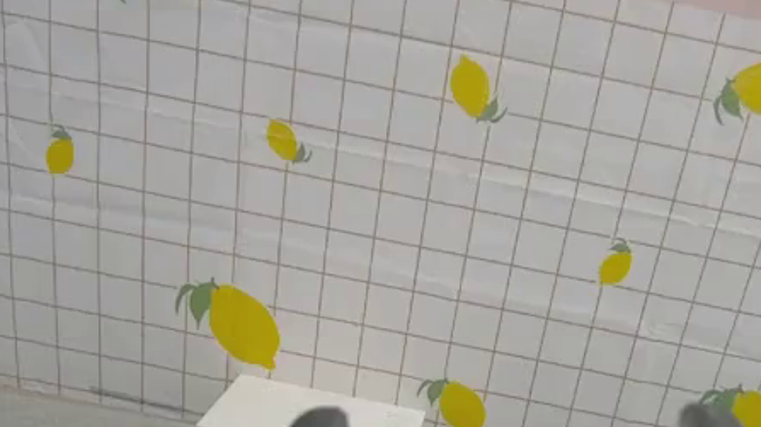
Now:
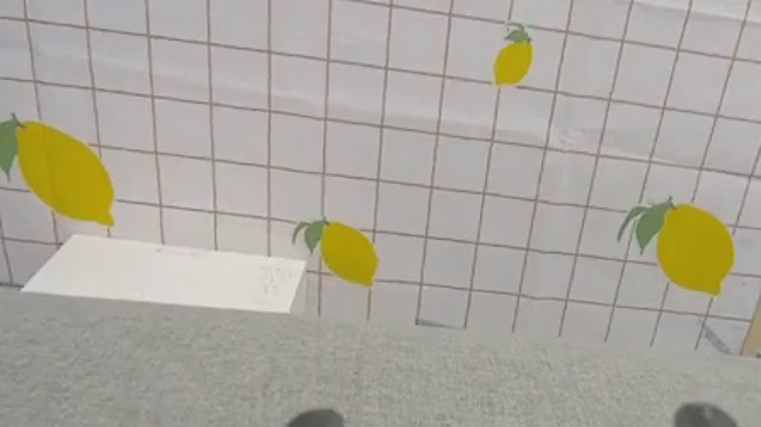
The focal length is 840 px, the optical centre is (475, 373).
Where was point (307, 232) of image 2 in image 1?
[430, 388]
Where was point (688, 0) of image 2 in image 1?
out of view
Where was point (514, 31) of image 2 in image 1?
[618, 244]
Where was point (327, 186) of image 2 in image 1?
[452, 353]
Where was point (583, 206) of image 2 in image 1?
[664, 386]
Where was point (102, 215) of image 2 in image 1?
[267, 361]
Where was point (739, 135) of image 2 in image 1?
out of view
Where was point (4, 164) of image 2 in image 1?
[197, 315]
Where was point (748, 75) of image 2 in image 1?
out of view
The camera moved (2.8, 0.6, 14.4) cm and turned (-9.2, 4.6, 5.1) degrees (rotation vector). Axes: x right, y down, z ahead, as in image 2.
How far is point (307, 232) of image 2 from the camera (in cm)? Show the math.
Same point in image 1: (430, 388)
Lens distortion: small
Without the rotation = (430, 388) rotated by (9.2, -4.6, -5.1) degrees = (357, 259)
Parallax in x = 357 - 307 = 50 px
Pixels from centre = 357 - 475 = -118 px
Depth = (focal length × move right - pixels from centre × move ahead) / parallax = (840 × 2.8 - (-118) × 14.4) / 50 = (2352 - (-1699.2)) / 50 = 4051.2 / 50 = 81.0 cm
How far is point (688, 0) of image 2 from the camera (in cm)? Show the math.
Same point in image 1: out of view, so can't triangulate
Depth by eye ≈ 70.7 cm
